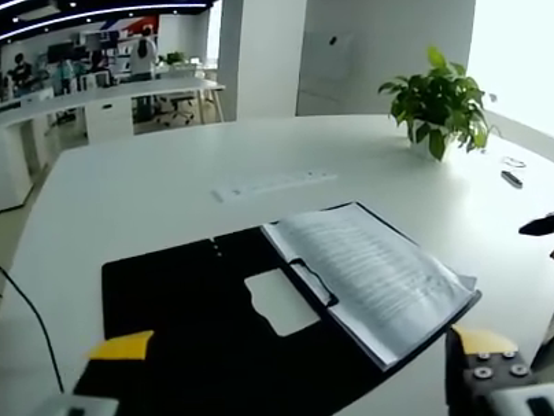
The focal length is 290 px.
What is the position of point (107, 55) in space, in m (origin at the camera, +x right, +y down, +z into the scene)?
(-2.871, -2.472, 3.705)

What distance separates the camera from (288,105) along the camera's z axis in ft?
10.29

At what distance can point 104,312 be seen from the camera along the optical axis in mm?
313

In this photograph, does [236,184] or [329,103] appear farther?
[329,103]

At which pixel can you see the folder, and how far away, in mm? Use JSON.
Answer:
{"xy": [218, 328], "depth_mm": 314}

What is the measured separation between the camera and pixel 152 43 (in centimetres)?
379.0

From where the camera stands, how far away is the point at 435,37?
2.05 meters

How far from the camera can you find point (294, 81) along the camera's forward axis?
9.863 feet

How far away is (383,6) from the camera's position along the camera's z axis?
2385 millimetres

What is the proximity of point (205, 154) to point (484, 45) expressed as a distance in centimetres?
245.4

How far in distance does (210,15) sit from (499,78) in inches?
252.74

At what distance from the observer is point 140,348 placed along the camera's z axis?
0.09 meters

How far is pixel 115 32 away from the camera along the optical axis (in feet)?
11.94

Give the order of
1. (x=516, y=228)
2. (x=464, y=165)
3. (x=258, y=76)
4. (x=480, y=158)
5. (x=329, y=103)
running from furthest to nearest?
(x=329, y=103)
(x=258, y=76)
(x=480, y=158)
(x=464, y=165)
(x=516, y=228)

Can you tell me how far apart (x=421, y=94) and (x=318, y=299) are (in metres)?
0.79

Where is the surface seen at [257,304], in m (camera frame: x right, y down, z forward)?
(-0.026, 0.120, 0.348)

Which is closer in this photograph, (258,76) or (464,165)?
(464,165)

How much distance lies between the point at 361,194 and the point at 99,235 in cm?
54.5
